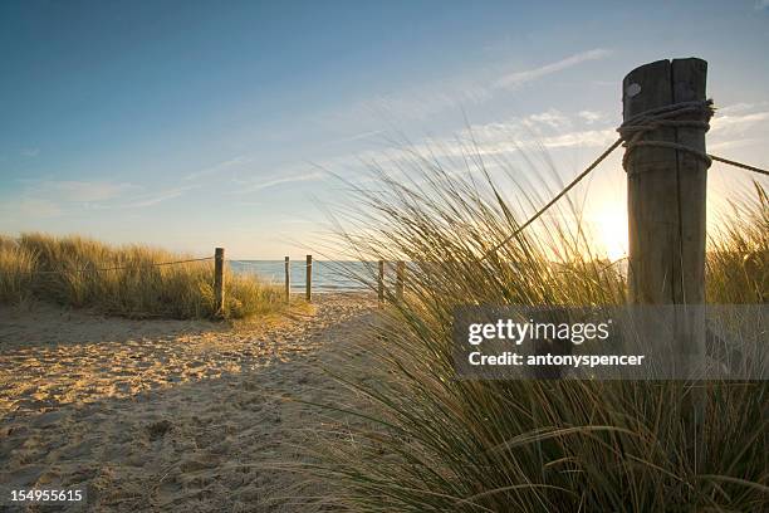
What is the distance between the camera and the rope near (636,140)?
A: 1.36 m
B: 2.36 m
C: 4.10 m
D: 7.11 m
A
